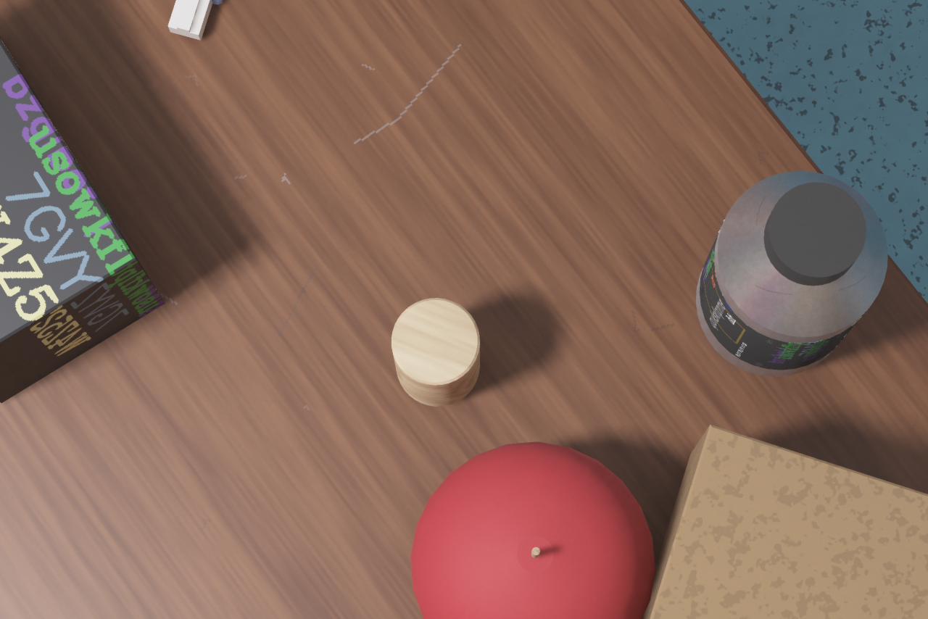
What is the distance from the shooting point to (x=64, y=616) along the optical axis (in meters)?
0.823

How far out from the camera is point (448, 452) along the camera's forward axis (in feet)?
2.735

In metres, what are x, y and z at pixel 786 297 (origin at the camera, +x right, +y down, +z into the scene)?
(0.101, -0.004, 0.751)

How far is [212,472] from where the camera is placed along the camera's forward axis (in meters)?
0.833

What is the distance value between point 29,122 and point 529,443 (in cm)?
19.5

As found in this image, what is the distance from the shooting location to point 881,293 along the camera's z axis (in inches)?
33.21

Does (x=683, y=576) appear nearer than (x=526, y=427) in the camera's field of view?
Yes

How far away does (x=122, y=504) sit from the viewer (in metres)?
0.831

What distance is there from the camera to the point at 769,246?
73.7cm

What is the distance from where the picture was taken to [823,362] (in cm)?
83.9

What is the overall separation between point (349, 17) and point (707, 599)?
25.6cm

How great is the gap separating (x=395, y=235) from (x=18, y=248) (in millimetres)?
142

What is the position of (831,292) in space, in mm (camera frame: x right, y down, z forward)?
(115, -5, 748)

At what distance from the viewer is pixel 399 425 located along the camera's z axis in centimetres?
83.5

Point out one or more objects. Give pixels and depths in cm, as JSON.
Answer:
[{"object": "cylinder", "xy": [436, 351], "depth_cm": 79.1}]

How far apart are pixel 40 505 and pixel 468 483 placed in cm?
16.1

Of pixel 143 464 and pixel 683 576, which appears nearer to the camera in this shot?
pixel 683 576

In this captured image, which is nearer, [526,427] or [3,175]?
[3,175]
